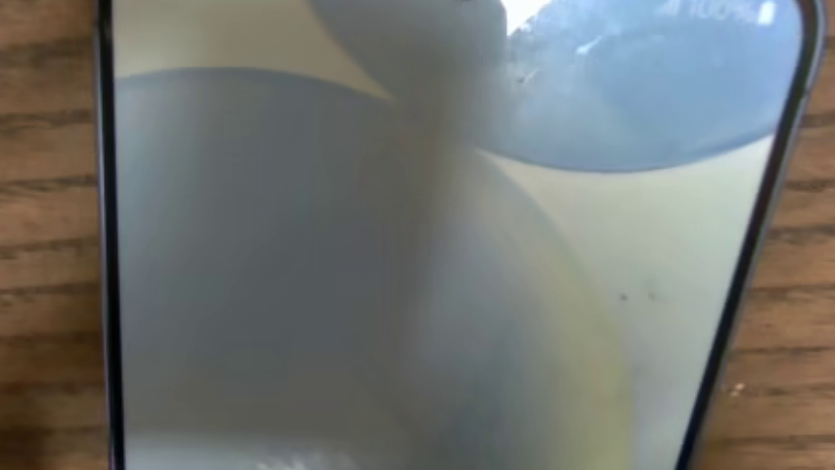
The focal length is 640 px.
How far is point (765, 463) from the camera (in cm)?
9.3
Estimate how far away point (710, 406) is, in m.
0.090
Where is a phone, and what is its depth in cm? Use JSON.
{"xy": [443, 166], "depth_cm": 7.0}
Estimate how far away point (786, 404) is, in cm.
9.0
